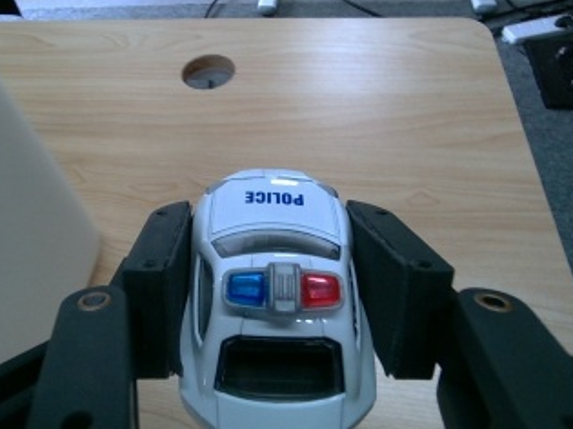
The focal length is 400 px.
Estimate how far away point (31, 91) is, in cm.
37.5
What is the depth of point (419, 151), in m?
0.288
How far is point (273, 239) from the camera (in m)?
0.087
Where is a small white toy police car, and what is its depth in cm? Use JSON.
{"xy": [279, 353], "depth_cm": 7.9}
